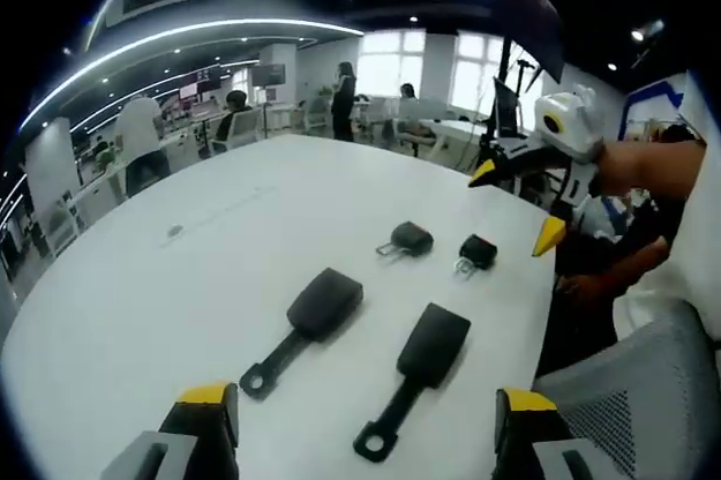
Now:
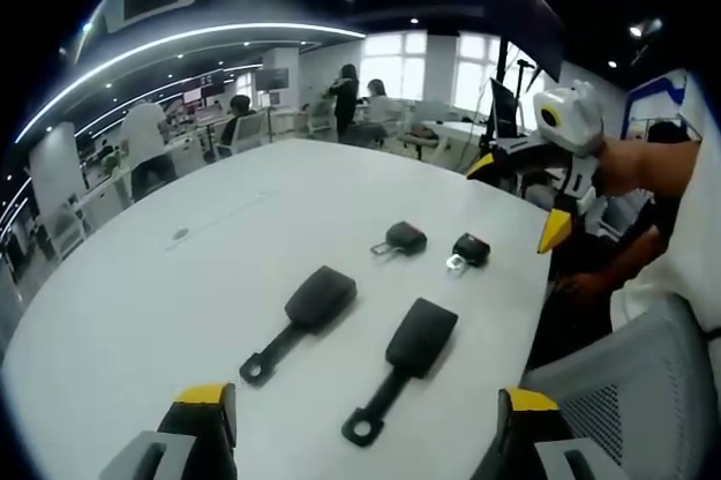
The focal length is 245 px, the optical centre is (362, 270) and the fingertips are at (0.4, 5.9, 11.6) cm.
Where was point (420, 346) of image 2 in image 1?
[433, 354]
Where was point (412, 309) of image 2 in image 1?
[423, 316]
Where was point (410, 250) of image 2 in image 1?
[416, 251]
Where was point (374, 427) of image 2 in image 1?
[387, 441]
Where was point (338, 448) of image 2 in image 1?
[349, 463]
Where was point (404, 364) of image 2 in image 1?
[416, 373]
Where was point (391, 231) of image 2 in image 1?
[397, 231]
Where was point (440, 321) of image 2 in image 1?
[452, 328]
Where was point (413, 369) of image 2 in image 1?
[427, 379]
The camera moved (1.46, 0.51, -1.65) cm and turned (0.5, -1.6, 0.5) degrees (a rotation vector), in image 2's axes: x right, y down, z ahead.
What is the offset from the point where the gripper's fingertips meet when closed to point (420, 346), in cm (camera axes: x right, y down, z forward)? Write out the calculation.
In image 1: (433, 354)
Lens distortion: too large to triangulate
Estimated depth ≈ 21.4 cm
Right of the camera ≈ 5.4 cm
Down from the camera ≈ 7.0 cm
From the fingertips = (right, down, depth) - fingertips = (5.4, 7.0, 21.4) - (0.4, 5.9, 11.6) = (5.0, 1.1, 9.8) cm
If I closed now, would that point be between the fingertips? no
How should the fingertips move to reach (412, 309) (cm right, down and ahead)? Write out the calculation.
In image 1: (423, 316)
Lens distortion: small
Corrected for the turn = (423, 316) rotated by (-0.5, 1.6, -0.5) degrees = (431, 318)
Shift in x = 431 - 412 = 19 px
Pixels from centre = 431 - 362 = 69 px
Depth = (focal length × move right - pixels from centre × move ahead) / shift = (245 × 1.46 - 69 × (-1.65)) / 19 = (357.7 - (-113.85)) / 19 = 471.55 / 19 = 24.8 cm
Right of the camera = (x - centre x) × depth / focal length = (412 - 362) × 24.8 / 245 = 5.1 cm
Down from the camera = (y - centre y) × depth / focal length = (309 - 270) × 24.8 / 245 = 3.9 cm
From the fingertips = (right, down, depth) - fingertips = (5.1, 3.9, 24.8) - (0.4, 5.9, 11.6) = (4.7, -2.0, 13.2) cm
If I closed now, would that point be between the fingertips? no
